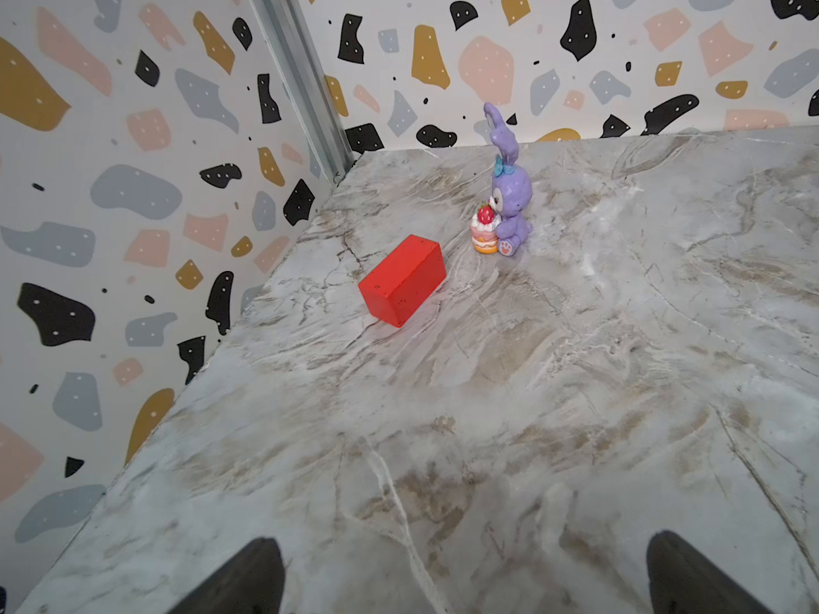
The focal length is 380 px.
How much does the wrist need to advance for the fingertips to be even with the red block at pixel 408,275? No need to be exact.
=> Still 18cm.
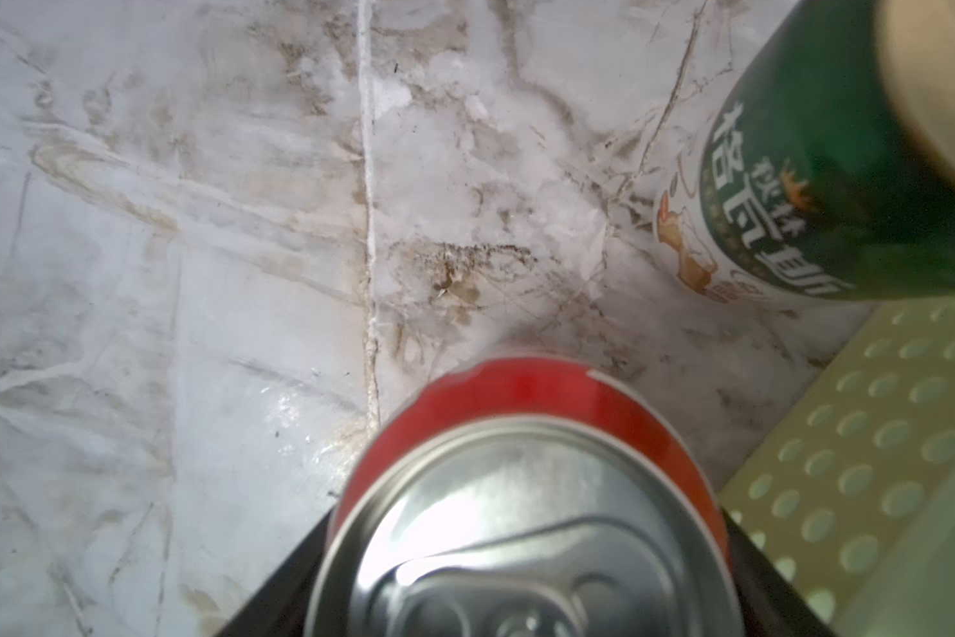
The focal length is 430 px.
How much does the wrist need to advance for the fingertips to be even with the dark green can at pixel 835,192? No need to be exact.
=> Still 1cm.
